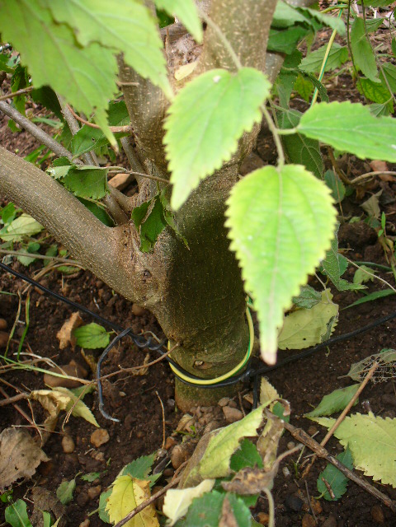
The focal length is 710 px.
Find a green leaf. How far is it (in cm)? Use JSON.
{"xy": [279, 239], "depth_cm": 39.4}
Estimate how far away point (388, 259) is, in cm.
75.5
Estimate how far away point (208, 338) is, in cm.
62.6
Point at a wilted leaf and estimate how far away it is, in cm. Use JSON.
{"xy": [309, 324], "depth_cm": 68.9}
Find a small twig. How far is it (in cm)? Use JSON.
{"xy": [342, 415], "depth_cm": 63.2}
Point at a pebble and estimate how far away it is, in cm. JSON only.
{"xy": [68, 371], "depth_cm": 71.6}
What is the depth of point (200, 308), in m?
0.60
